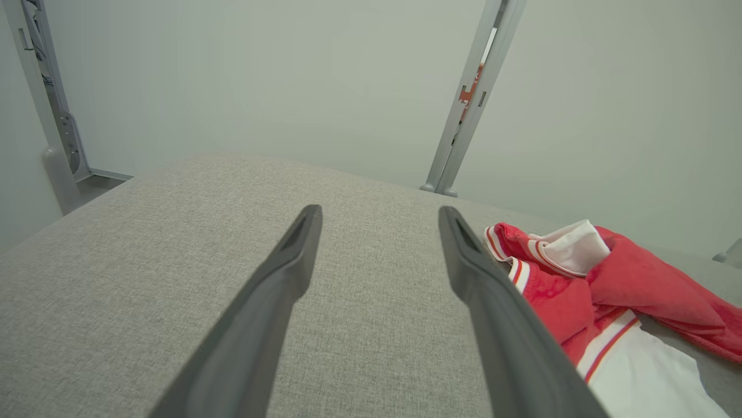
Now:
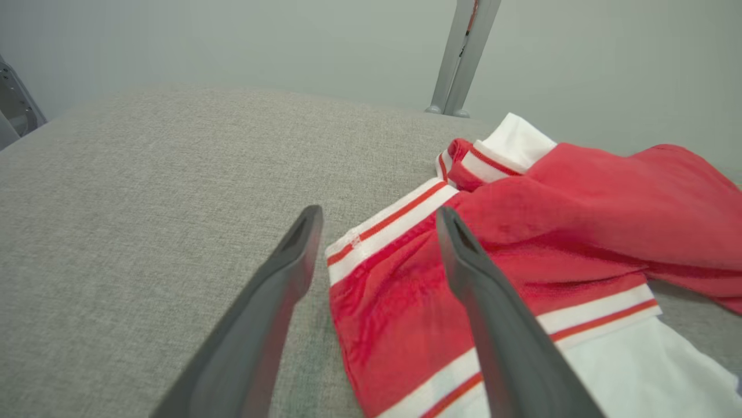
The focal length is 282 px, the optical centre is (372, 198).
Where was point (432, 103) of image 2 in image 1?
[427, 182]
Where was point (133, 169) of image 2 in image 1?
[231, 216]
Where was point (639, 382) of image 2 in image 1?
hidden
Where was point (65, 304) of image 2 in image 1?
[206, 297]
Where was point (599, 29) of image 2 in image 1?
[557, 135]
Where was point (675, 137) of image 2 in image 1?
[629, 221]
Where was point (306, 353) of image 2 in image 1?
[361, 335]
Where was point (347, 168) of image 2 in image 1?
[376, 227]
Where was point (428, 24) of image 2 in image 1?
[427, 122]
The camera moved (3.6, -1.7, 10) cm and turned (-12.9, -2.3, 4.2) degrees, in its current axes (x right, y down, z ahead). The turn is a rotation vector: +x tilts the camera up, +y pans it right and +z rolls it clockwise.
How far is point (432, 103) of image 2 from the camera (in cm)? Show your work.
In image 1: (427, 182)
Lens distortion: small
Without the rotation = (427, 182) rotated by (12.9, 2.3, -4.2) degrees = (438, 111)
Shift in y = 111 - 103 = 8 px, too small to triangulate
Depth by eye ~ 63.6 cm
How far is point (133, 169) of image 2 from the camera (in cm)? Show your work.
In image 1: (231, 216)
Lens distortion: too large to triangulate
Depth by eye ~ 19.8 cm
